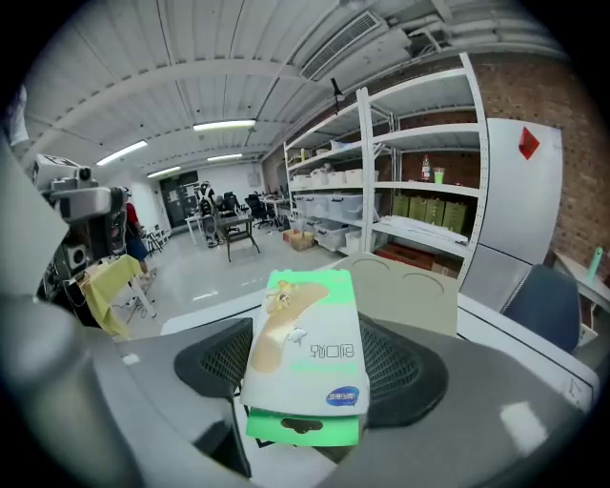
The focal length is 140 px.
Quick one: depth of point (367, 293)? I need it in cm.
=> 22.9
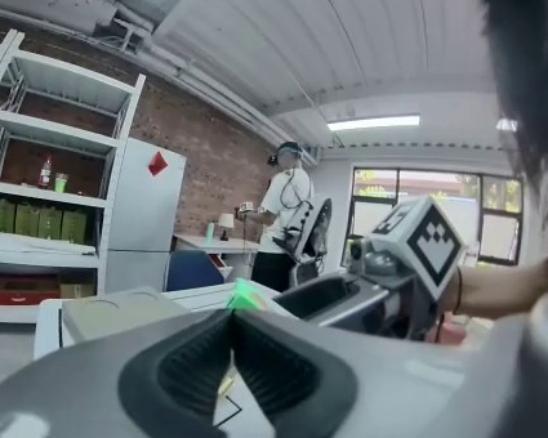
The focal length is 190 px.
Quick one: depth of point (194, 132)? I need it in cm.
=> 216.1
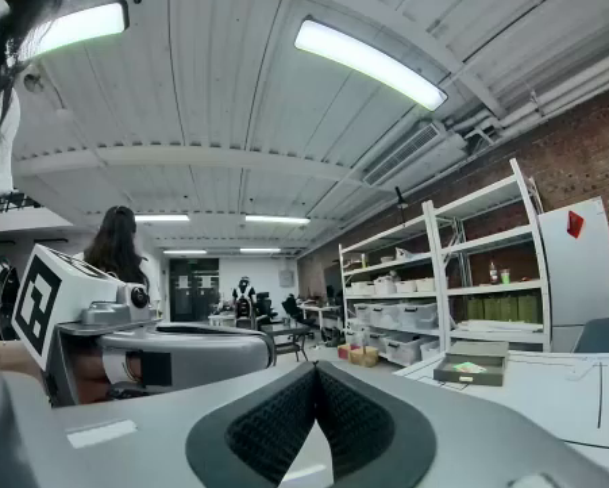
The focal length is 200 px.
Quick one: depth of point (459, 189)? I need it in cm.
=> 220.8
